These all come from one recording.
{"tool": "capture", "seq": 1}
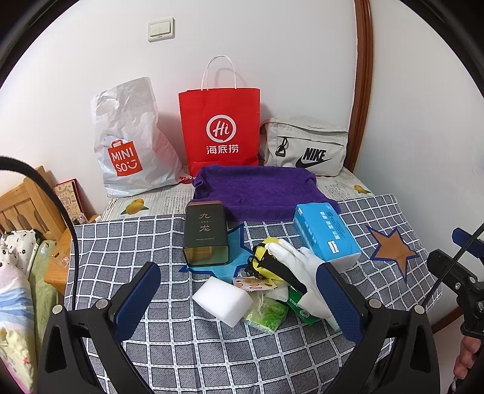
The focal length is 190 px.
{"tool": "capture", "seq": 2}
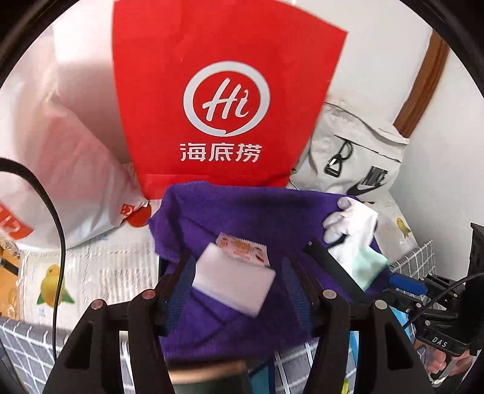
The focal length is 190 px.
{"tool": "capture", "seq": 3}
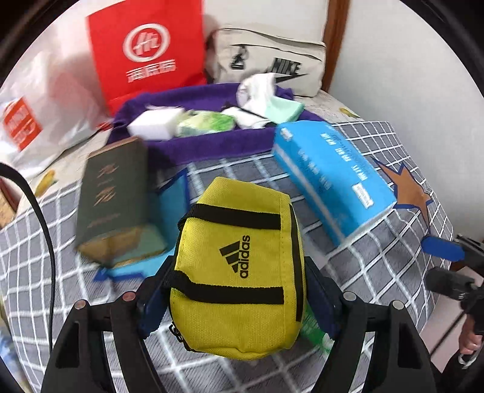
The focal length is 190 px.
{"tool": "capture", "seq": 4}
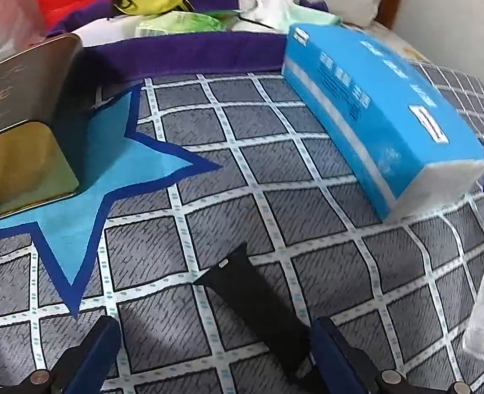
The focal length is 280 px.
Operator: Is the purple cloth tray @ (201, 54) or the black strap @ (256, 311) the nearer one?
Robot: the black strap
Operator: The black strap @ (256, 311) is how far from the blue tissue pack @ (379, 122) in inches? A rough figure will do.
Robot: 5 inches
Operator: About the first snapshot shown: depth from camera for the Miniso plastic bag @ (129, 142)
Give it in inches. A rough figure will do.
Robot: 15 inches
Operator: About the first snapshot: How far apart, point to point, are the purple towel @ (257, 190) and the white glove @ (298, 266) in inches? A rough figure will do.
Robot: 12 inches
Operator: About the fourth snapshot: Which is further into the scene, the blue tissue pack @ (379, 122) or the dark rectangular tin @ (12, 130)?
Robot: the blue tissue pack
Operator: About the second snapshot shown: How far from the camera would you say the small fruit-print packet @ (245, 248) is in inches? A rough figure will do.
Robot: 9 inches
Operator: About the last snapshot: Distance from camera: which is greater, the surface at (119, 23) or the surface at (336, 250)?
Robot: the surface at (119, 23)
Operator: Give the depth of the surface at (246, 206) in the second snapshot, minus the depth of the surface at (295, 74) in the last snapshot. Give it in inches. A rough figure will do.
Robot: 2 inches
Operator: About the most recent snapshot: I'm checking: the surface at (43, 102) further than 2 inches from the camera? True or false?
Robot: true
